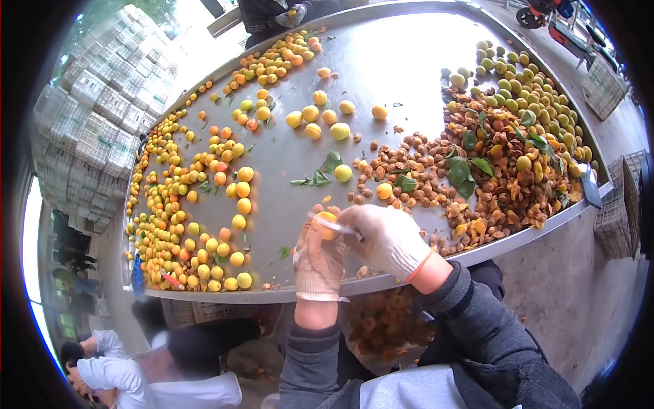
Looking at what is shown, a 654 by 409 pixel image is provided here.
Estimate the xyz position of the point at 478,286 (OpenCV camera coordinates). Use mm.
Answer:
(213, 120, 244)

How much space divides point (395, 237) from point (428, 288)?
85 millimetres

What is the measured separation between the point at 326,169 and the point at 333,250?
22.7cm

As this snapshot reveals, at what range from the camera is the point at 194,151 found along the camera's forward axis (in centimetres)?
70.5

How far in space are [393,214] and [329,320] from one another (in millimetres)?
179

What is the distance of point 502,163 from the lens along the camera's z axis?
34.9 centimetres

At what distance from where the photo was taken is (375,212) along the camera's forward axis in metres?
0.27

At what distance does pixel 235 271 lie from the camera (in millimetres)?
477

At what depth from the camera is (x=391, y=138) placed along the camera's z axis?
469 mm

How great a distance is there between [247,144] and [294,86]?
25.0 centimetres

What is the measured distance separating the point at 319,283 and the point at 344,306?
33.3 centimetres

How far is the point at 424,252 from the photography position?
0.841 ft

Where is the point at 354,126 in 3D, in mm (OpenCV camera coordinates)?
(46, -203, 500)

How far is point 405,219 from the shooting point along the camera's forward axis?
10.96 inches

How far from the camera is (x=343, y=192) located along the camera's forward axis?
47.3 cm

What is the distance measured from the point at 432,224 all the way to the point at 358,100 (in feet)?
1.24

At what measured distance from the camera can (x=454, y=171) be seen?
1.268ft

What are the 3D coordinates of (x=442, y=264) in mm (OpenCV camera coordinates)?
(141, 77, 247)
